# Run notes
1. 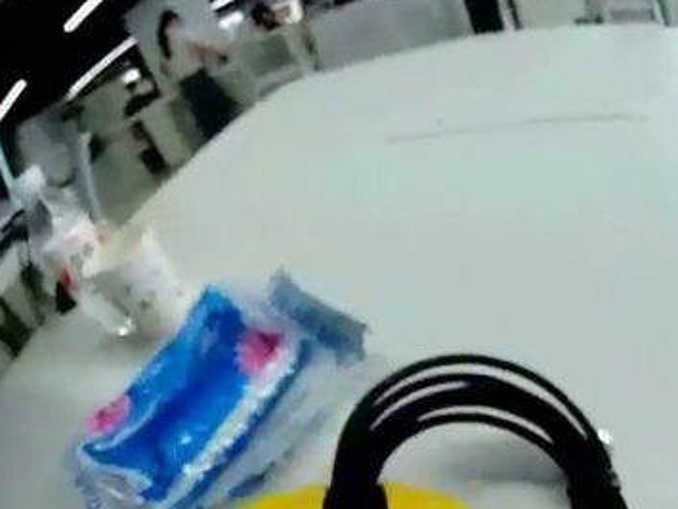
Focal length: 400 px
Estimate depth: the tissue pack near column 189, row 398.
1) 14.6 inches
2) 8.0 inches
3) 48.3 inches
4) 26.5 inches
2) 8.0 inches

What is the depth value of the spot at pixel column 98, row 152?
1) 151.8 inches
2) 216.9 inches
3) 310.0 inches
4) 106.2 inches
1) 151.8 inches

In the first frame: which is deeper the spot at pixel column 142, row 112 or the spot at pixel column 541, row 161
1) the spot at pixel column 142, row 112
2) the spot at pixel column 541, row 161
1) the spot at pixel column 142, row 112

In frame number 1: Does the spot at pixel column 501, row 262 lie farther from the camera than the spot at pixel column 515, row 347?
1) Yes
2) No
1) Yes

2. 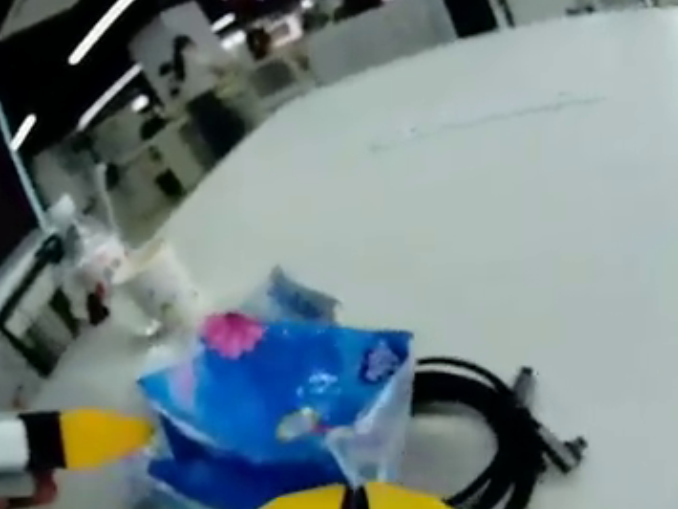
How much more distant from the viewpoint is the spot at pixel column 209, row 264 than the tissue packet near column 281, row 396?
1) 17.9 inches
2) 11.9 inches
2) 11.9 inches

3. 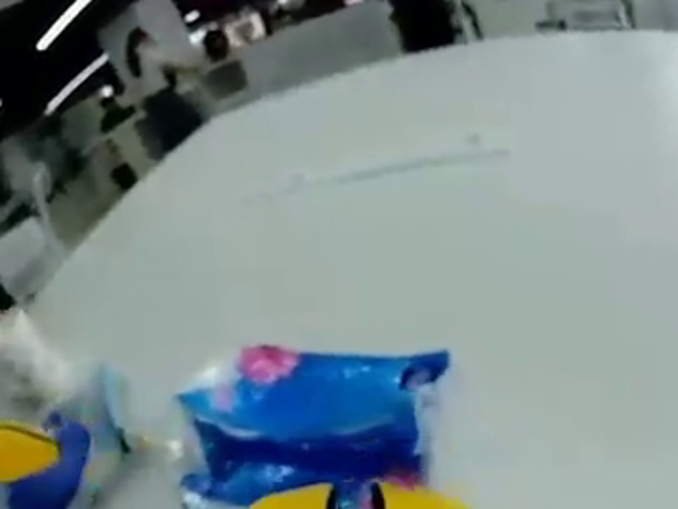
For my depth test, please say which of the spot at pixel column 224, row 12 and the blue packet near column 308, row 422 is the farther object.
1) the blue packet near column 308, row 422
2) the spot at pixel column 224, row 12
2) the spot at pixel column 224, row 12

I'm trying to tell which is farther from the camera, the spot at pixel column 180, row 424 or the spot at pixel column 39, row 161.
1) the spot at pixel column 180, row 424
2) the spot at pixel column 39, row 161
2) the spot at pixel column 39, row 161

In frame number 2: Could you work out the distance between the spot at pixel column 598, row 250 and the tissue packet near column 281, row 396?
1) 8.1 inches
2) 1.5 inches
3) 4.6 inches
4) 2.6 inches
1) 8.1 inches

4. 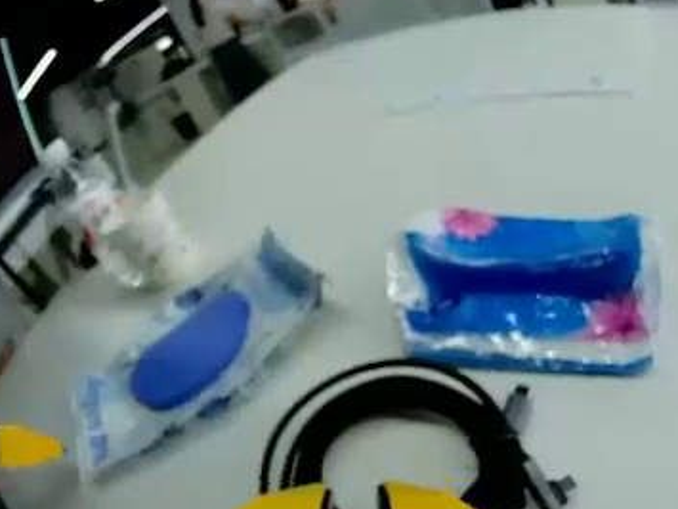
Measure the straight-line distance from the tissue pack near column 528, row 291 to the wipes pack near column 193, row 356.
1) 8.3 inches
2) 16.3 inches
1) 8.3 inches

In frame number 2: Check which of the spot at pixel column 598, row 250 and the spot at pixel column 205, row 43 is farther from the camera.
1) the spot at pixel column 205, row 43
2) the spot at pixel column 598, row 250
1) the spot at pixel column 205, row 43

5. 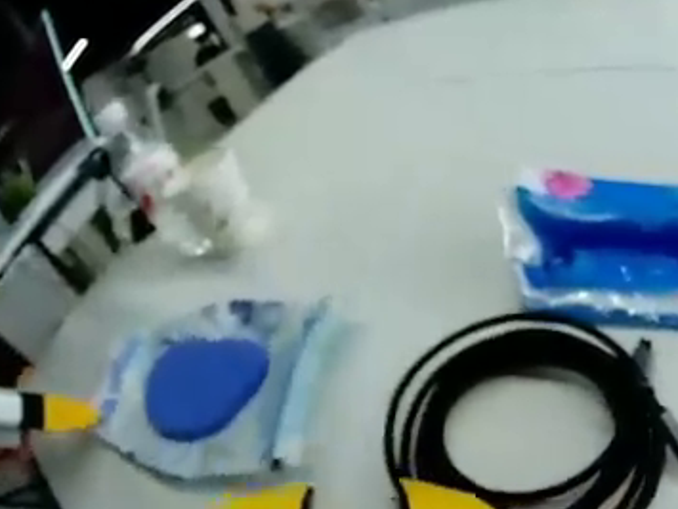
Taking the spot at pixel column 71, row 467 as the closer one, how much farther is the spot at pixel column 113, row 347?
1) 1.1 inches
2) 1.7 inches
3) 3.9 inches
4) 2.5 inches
3) 3.9 inches

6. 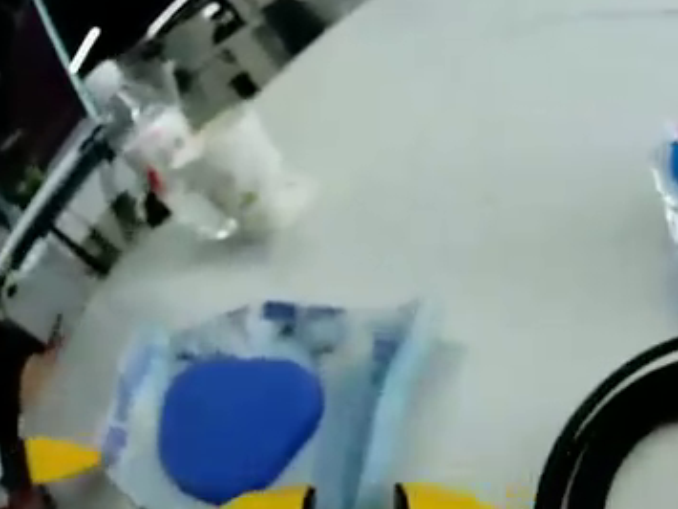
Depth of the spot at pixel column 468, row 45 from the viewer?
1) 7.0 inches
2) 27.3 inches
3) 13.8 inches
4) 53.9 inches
3) 13.8 inches

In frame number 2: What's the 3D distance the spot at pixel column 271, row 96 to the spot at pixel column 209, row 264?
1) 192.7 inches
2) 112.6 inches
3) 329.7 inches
2) 112.6 inches

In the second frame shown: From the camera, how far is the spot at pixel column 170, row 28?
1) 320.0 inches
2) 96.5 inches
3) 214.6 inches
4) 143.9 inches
4) 143.9 inches

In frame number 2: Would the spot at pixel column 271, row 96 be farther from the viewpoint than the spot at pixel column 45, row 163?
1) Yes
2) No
2) No

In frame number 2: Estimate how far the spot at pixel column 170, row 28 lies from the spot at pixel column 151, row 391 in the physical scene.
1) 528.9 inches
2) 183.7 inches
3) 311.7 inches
2) 183.7 inches

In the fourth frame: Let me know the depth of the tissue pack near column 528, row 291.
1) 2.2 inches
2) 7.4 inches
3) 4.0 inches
2) 7.4 inches

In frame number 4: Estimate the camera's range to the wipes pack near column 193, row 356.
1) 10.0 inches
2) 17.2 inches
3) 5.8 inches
1) 10.0 inches

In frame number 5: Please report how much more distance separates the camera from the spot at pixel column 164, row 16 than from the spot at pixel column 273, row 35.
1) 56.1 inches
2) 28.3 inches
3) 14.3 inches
2) 28.3 inches

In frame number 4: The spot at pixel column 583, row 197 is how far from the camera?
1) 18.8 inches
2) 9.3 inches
2) 9.3 inches

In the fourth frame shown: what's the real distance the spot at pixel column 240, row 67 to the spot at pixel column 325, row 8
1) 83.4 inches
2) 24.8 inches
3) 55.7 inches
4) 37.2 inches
4) 37.2 inches

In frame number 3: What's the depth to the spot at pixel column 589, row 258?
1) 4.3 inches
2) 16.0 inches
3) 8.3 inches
3) 8.3 inches

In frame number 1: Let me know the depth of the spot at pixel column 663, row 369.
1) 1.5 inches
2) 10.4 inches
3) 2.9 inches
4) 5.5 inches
4) 5.5 inches

